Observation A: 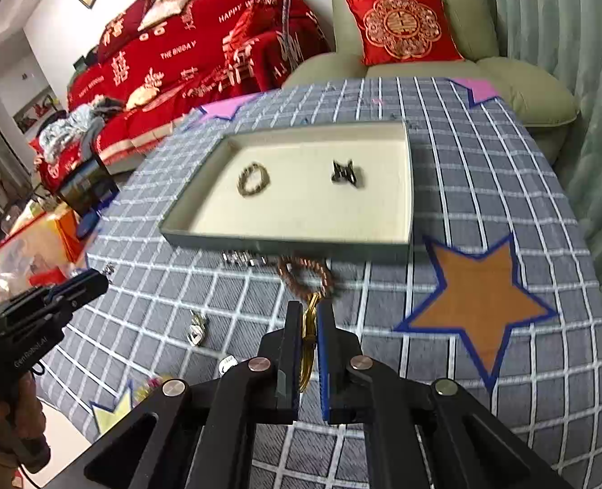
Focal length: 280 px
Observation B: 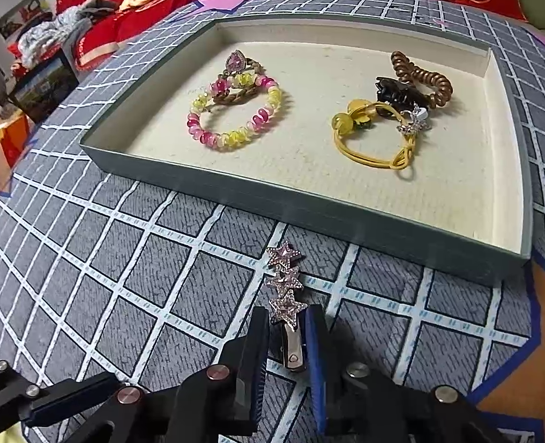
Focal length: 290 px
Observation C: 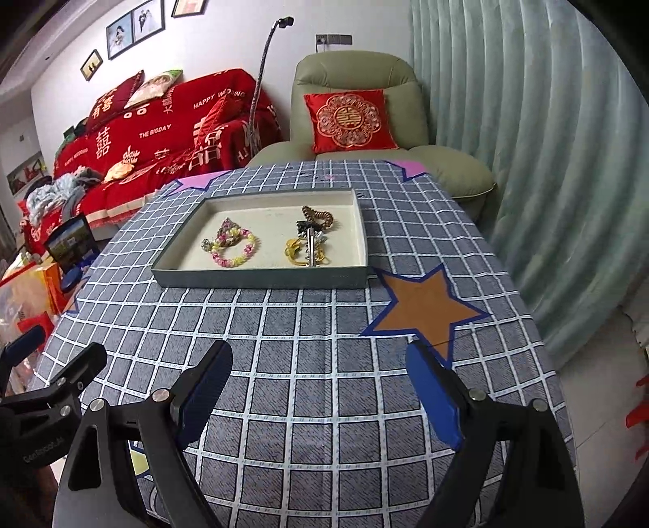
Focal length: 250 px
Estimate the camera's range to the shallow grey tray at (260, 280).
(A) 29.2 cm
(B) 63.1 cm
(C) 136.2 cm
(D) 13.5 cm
A
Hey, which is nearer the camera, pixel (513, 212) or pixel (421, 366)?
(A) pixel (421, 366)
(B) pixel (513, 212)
A
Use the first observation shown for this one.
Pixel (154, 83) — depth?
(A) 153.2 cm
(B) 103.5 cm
A
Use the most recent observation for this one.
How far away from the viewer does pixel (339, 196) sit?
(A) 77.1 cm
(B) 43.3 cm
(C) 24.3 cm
B
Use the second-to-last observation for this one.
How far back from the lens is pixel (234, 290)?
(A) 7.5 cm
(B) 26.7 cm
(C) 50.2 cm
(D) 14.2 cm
D
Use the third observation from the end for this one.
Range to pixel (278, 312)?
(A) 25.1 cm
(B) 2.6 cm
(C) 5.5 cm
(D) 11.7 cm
A
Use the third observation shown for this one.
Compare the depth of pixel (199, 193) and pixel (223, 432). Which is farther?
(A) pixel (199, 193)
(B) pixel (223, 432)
A
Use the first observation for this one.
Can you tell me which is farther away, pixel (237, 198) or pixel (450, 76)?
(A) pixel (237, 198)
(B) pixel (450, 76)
B
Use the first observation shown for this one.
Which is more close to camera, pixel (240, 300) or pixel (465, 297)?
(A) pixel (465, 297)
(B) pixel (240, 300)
A
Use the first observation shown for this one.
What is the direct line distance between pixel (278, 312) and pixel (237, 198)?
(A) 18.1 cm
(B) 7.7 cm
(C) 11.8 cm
A
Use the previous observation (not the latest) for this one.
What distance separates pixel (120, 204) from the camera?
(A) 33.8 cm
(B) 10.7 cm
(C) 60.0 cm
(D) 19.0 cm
D
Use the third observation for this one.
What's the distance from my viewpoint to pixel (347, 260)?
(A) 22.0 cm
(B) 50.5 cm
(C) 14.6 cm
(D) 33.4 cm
D
